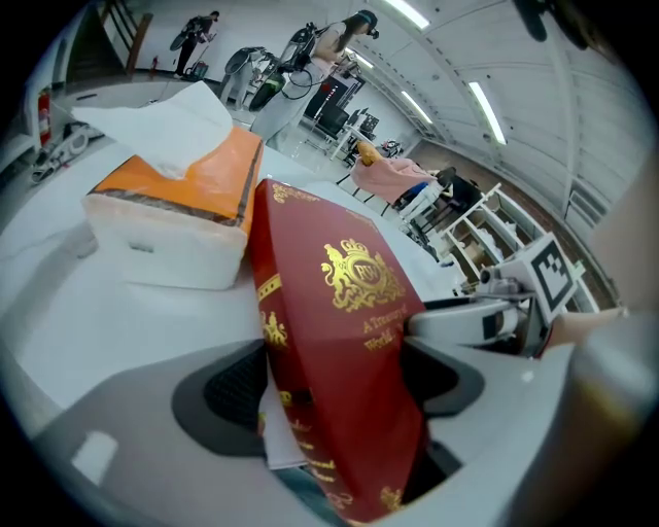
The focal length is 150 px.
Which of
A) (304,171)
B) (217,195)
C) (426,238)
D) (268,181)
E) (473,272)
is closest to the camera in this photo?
(217,195)

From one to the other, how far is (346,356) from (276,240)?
82 mm

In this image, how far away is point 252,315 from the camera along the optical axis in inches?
4.35

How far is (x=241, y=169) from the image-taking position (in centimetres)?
8.6

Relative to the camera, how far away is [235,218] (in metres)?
0.066

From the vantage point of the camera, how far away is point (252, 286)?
0.123m

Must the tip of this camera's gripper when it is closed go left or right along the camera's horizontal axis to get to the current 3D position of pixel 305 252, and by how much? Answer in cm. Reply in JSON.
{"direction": "left", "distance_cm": 2.8}

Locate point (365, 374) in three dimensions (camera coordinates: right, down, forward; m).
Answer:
(0.018, 0.064, 0.078)

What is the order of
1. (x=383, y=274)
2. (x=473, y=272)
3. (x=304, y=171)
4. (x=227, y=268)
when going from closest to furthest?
1. (x=227, y=268)
2. (x=383, y=274)
3. (x=304, y=171)
4. (x=473, y=272)

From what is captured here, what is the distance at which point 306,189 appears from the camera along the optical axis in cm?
28.9

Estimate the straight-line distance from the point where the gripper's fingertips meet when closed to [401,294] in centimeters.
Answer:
7.6

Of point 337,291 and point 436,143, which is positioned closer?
point 337,291

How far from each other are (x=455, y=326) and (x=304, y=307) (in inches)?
4.11

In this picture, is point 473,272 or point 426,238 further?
point 426,238

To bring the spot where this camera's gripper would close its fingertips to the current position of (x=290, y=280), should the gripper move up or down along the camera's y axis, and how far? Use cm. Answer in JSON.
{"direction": "up", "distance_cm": 4.3}

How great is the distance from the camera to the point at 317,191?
31.4 cm

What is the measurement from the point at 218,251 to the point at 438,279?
451 mm

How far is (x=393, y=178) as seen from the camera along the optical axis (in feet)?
4.461

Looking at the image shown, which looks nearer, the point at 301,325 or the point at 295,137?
the point at 301,325

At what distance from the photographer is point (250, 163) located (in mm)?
97

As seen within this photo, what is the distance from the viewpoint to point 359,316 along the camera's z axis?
0.100 metres

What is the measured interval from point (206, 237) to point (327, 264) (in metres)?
0.077

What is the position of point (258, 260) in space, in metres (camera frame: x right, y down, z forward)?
(-0.053, -0.002, 0.103)

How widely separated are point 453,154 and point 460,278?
18.514 ft

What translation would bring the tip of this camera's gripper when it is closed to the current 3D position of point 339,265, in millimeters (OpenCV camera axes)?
(-4, -52, 9)

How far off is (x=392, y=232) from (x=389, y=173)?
117.7cm

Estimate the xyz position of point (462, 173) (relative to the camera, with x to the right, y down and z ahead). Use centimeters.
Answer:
(344.8, -241.6, 312.7)
